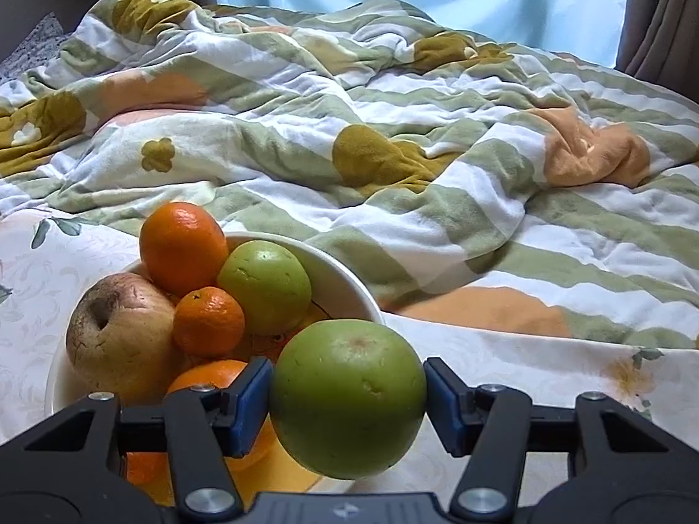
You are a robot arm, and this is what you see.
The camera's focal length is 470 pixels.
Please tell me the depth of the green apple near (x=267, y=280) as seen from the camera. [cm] 24.7 cm
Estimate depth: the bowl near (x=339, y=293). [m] 0.262 m
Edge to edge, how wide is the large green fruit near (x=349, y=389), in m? 0.042 m
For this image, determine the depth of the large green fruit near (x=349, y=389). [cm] 11.3 cm
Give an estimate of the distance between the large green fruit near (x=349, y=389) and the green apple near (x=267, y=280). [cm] 14.3 cm
